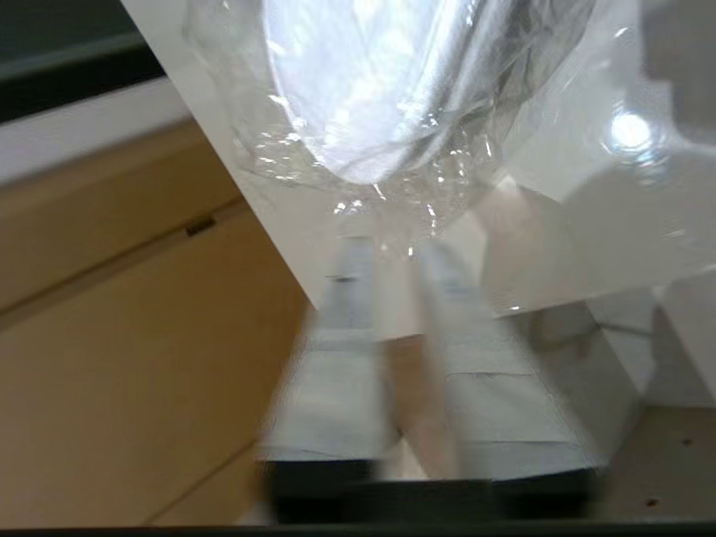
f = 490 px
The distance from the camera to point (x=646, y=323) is 412 millimeters.
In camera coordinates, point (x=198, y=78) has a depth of 317 millimeters.
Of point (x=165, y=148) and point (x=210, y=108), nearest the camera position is point (x=210, y=108).
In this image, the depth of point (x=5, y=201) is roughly 661 millimeters.
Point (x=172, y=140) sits 793 millimeters from the camera.
